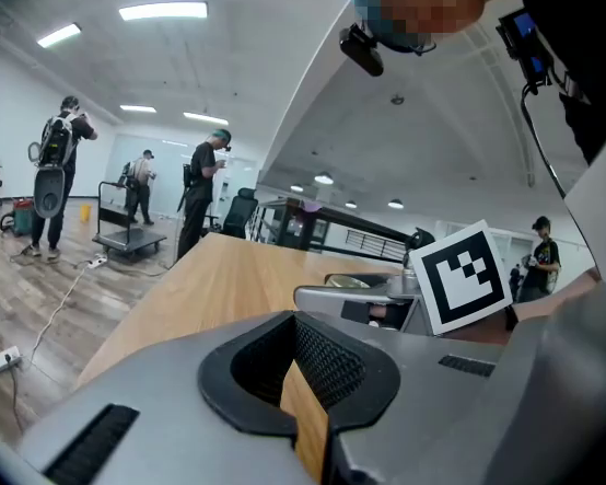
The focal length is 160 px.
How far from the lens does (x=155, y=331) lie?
14.5 centimetres

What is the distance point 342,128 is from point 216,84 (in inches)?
124.17

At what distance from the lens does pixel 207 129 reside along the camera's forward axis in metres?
4.073

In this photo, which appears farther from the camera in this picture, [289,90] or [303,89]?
[289,90]

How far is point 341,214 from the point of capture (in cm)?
106.3

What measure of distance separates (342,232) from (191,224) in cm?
774.6

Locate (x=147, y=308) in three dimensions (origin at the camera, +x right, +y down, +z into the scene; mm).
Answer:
(-215, 98, 168)

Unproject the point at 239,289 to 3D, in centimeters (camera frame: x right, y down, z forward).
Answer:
(-12.7, 9.6, 31.2)

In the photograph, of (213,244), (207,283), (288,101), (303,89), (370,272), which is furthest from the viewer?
(288,101)

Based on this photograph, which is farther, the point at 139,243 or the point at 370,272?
the point at 139,243

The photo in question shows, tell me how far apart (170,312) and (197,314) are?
4.0 cm

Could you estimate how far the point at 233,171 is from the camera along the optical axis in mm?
4767

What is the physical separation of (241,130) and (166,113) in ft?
8.380

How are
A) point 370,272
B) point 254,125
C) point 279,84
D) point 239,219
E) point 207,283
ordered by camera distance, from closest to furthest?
point 207,283
point 370,272
point 239,219
point 279,84
point 254,125

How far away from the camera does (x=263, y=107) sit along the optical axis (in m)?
3.395

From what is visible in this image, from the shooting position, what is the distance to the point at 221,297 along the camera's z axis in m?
0.265

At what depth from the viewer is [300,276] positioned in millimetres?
490

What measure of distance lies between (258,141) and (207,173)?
4.417 metres

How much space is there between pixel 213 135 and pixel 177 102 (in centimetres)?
407.5

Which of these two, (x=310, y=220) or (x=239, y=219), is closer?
(x=310, y=220)

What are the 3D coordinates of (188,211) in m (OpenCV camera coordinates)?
(-1.154, -0.299, 1.423)

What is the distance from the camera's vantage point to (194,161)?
1333 mm

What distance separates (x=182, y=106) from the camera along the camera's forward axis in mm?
3199
